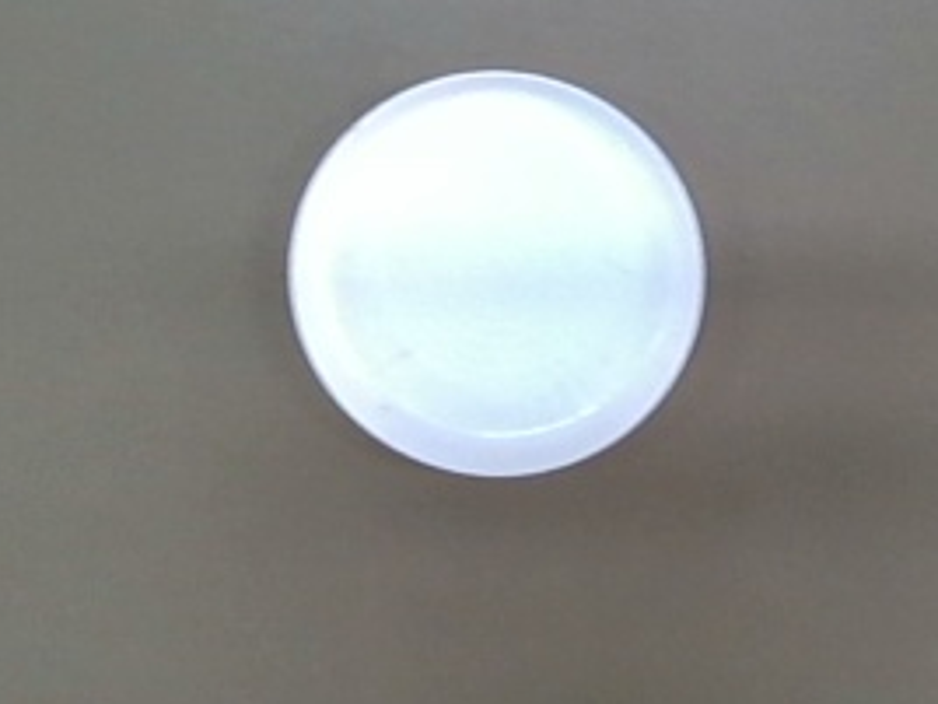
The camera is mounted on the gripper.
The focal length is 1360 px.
**Question:** Grasp planning: width of the white plate seen at (x=498, y=274)? A rough figure will do. Spell it out.
**Answer:** One hundred eighty-eight millimetres

